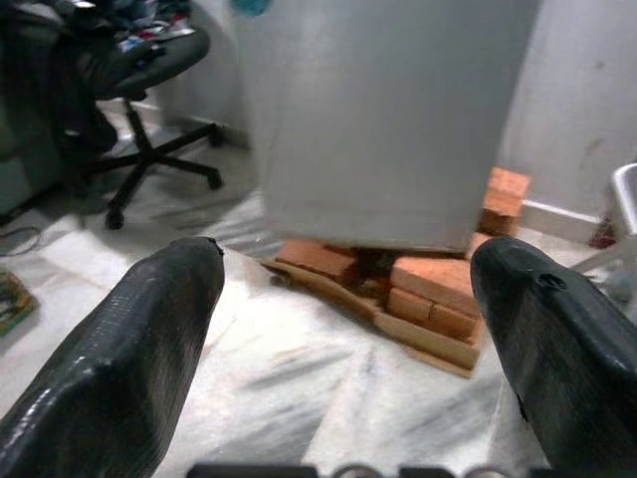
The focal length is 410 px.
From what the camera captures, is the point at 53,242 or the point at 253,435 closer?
the point at 253,435

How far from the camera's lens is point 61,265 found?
1165 millimetres

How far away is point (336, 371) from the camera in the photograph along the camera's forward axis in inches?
34.34

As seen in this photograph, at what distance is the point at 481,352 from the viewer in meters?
0.885

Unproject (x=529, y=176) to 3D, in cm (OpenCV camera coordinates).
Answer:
(54.6, -16.2, 106.0)

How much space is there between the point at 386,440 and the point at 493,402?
0.230 m

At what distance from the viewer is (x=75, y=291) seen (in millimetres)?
1085

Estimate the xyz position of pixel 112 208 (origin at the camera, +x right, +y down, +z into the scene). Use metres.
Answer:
(-0.646, -0.092, 1.256)

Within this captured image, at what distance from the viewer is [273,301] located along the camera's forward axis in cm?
102.3

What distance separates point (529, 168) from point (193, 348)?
44.74 inches

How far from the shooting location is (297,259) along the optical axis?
3.388 feet

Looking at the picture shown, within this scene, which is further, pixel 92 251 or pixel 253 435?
pixel 92 251

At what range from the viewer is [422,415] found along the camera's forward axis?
0.795 m

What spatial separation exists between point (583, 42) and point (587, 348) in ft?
3.418

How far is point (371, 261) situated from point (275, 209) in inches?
11.88

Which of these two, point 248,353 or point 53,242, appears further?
point 53,242

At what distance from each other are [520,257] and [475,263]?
0.018m

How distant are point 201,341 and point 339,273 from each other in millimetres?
898

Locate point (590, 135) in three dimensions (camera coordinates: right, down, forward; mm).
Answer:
(629, -239, 938)

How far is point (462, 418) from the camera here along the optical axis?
30.95 inches

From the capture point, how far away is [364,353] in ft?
2.950
